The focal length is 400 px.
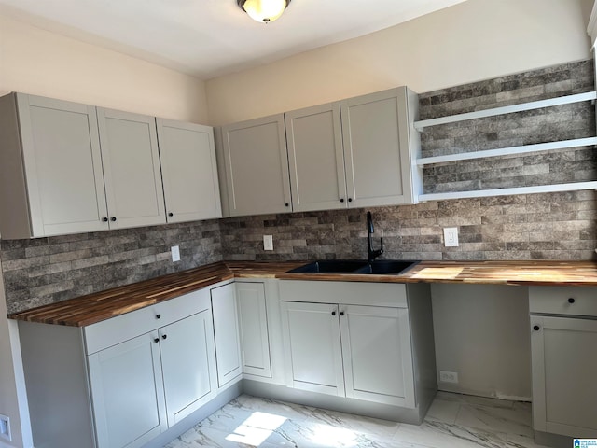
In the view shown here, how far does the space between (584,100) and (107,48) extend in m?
2.92

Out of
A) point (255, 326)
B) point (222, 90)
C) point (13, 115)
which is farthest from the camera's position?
point (222, 90)

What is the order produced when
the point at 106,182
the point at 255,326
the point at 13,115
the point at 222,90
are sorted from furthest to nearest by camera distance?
1. the point at 222,90
2. the point at 255,326
3. the point at 106,182
4. the point at 13,115

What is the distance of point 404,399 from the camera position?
237 centimetres

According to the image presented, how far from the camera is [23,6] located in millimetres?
2113

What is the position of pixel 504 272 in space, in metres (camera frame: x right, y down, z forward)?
(1.11, 0.26, 2.18)

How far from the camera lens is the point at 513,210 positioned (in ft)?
8.05

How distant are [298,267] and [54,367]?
156 cm

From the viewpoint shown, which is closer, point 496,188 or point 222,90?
point 496,188

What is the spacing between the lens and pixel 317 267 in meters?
3.07

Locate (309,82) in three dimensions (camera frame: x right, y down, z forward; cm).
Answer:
(8, -107, 306)

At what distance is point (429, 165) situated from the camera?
2676mm

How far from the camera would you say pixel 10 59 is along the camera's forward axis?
223 cm

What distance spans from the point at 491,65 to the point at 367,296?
1582 mm

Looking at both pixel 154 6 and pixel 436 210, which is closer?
pixel 154 6

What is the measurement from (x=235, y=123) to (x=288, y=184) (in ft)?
2.17

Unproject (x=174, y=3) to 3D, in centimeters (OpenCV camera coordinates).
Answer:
(-67, -120, 219)

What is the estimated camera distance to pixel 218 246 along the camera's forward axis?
359 centimetres

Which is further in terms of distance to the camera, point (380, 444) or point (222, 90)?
point (222, 90)

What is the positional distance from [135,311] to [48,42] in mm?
1693

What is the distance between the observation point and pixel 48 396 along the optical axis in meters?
2.12

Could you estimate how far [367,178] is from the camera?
8.57 ft

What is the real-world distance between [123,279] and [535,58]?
293 cm
